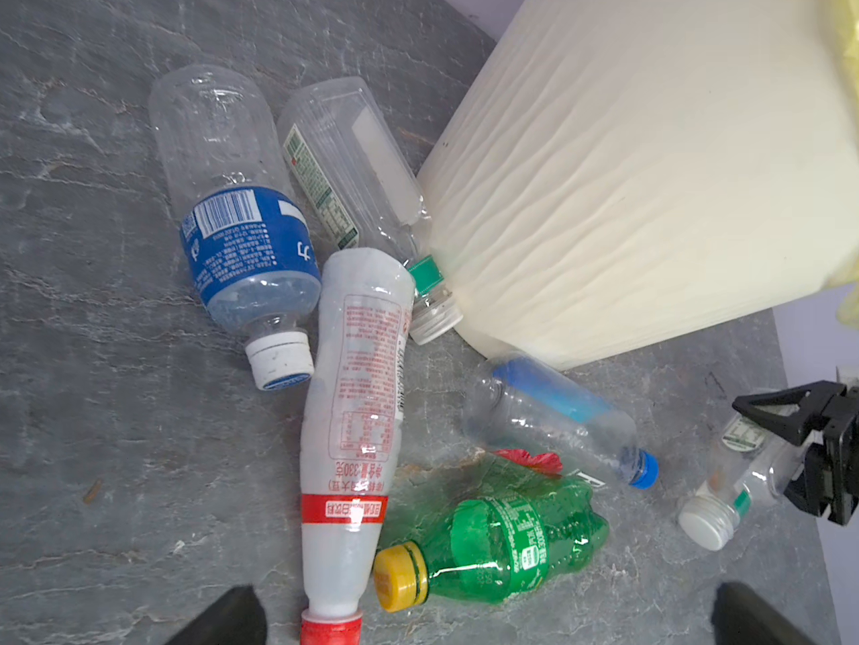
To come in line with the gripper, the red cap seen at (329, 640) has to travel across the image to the right.
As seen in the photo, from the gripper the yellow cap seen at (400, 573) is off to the left.
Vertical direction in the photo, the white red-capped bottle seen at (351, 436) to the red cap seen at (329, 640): down.
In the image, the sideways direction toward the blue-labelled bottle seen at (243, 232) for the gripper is left.
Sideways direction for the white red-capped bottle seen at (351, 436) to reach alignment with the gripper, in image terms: right.
